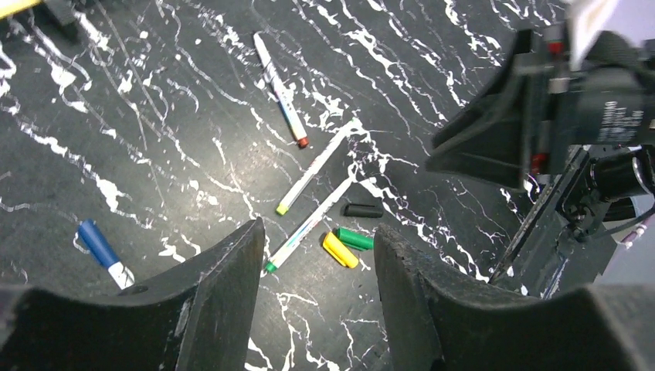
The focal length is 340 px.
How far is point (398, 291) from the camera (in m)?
0.10
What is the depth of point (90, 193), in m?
0.28
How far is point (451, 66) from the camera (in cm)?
44.3
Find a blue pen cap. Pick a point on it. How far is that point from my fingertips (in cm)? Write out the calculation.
Where the fingertips would meet: at (317, 231), depth ~ 14.9 cm
Blue pen cap: at (92, 236), depth ~ 26.1 cm
Forward = object depth - fingertip depth = 26.1 - 14.9 = 11.2 cm
Right of the fingertips ~ -17.9 cm
Down from the fingertips ~ 1.9 cm
Straight-line distance = sqrt(forward**2 + right**2 + down**2) = sqrt(11.2**2 + (-17.9)**2 + 1.9**2) = 21.2 cm
